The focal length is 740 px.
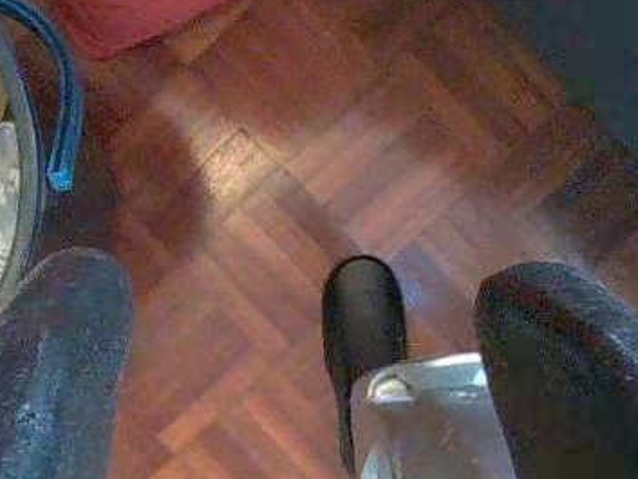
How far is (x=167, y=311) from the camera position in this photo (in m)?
0.648

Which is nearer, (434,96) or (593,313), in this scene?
(593,313)

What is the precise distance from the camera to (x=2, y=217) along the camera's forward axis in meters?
0.450

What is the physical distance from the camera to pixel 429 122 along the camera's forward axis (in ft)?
2.127

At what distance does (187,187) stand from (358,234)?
157mm

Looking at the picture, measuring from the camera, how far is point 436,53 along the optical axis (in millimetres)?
646

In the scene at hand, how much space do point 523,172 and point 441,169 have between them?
69mm

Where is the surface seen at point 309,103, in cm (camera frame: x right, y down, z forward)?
(-0.9, -11.9, 64.6)

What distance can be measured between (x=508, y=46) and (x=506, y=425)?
1.955ft

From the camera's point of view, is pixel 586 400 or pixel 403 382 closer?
pixel 586 400

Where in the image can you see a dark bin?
(9,64)

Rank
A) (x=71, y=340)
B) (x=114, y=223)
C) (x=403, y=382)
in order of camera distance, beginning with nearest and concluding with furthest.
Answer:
(x=71, y=340)
(x=403, y=382)
(x=114, y=223)

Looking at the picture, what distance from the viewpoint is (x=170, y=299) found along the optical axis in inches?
25.50

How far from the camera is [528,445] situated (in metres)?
0.091

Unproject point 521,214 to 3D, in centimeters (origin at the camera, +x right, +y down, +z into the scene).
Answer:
(17.2, -2.2, 65.0)

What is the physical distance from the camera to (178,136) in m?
0.644

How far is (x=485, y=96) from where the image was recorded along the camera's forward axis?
648 mm

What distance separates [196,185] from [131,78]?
4.37 inches
